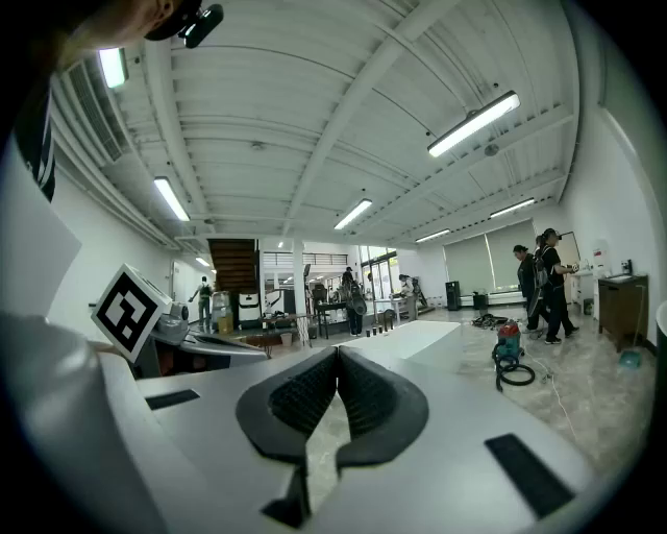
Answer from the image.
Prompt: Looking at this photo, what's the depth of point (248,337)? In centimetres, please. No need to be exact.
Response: Point (248,337) sits about 316 cm away.

